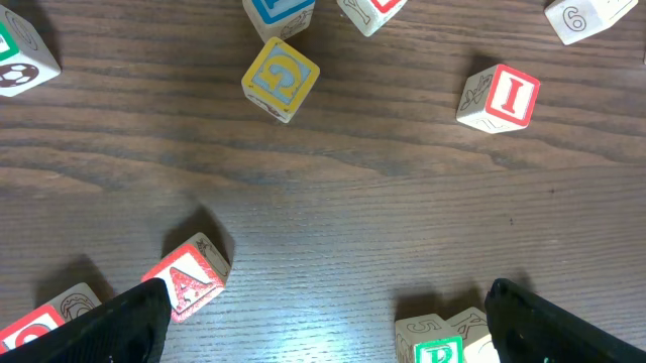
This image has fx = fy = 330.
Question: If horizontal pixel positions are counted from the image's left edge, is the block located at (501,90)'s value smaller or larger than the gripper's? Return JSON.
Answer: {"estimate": "larger"}

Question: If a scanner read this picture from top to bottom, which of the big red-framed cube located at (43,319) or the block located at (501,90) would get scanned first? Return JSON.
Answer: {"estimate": "the block"}

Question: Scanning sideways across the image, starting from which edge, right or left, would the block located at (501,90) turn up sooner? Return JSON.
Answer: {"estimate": "right"}

